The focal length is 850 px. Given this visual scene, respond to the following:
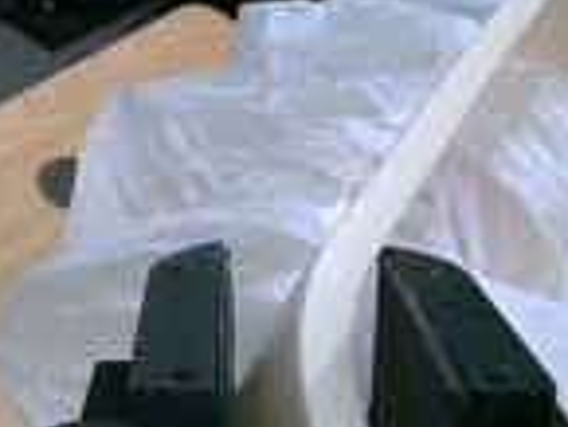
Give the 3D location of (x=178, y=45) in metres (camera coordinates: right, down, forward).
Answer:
(-0.087, -0.135, 0.694)

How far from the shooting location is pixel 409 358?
9.0 centimetres

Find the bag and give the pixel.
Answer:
[260,111]

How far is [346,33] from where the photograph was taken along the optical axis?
223 mm

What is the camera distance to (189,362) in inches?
3.14

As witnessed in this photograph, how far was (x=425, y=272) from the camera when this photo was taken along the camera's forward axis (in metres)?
0.10

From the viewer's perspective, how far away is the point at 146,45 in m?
0.68

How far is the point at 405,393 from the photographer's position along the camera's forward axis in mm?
91

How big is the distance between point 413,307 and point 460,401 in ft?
0.06

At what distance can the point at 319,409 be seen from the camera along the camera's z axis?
0.08m

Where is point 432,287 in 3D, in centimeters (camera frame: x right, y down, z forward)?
(1.6, 0.8, 9.6)

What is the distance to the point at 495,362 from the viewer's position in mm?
80
